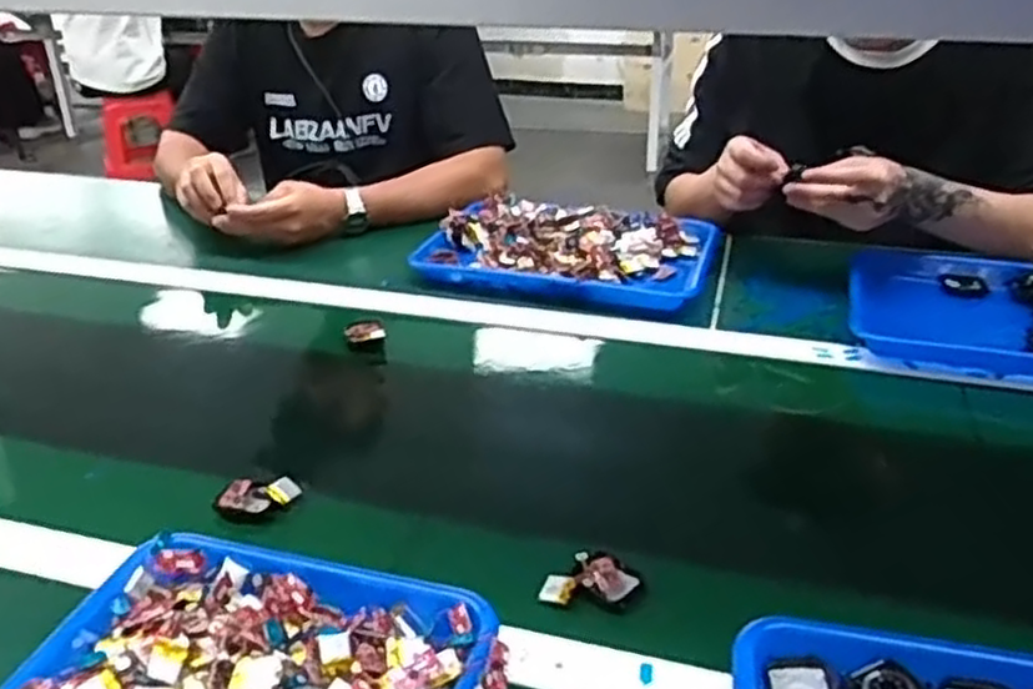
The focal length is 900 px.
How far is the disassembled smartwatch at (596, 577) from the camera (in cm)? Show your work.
Edge pixels: (544, 580), (644, 585)
Physical span ≈ 6.3 cm
Apparent span = √((644 - 544)² + (585 - 580)²) = 100 px
Depth = focal length × physical span / apparent span = 900 × 6.3 / 100 = 56.7 cm
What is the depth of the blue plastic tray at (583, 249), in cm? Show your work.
Edge pixels: (423, 241), (708, 277)
Physical span ≈ 31.5 cm
Apparent span = √((708 - 423)² + (277 - 241)²) = 287 px
Depth = focal length × physical span / apparent span = 900 × 31.5 / 287 = 98.8 cm
